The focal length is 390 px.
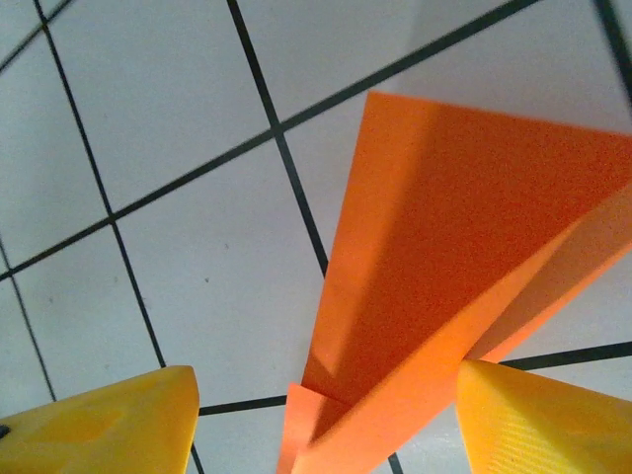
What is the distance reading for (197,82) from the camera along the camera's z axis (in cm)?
15.5

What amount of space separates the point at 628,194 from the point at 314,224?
9.2 cm

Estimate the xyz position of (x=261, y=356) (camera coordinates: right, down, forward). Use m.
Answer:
(-0.022, 0.048, 0.161)

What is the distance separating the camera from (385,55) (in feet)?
0.404

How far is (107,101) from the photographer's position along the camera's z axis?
17.7 cm

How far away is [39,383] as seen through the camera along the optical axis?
0.773 feet

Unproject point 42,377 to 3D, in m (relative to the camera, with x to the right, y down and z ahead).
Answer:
(-0.164, 0.082, 0.232)

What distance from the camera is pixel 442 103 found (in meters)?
0.116

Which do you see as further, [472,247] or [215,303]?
[215,303]

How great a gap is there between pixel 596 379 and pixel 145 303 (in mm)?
179

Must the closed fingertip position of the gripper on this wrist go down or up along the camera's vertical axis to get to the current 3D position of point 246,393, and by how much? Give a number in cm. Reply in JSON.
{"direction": "down", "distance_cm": 3.1}

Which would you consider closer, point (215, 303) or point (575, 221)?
point (575, 221)

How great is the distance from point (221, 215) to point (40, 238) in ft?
0.415

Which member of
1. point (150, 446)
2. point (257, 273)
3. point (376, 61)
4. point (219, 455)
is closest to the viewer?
point (150, 446)

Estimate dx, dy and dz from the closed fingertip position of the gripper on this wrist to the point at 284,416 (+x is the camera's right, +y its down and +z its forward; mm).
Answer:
(-15, 38, 68)

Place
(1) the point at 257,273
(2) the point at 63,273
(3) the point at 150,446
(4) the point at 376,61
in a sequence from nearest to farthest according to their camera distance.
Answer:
1. (3) the point at 150,446
2. (4) the point at 376,61
3. (1) the point at 257,273
4. (2) the point at 63,273

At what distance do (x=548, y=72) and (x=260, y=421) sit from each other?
163mm

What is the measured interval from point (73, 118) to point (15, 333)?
0.473 ft

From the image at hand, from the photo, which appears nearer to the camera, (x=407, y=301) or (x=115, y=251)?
(x=407, y=301)

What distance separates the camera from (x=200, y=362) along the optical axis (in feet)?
0.576

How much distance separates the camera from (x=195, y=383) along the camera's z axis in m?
0.093

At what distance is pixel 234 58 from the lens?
14.6 cm

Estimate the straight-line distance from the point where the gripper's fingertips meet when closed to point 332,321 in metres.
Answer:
0.044

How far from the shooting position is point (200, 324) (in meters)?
0.172

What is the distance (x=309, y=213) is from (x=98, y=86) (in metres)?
0.121

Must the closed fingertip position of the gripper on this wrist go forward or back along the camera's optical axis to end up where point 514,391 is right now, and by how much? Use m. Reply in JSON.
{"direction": "back", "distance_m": 0.020}

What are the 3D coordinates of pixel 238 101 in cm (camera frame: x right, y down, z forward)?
(-2.9, -5.3, 14.8)
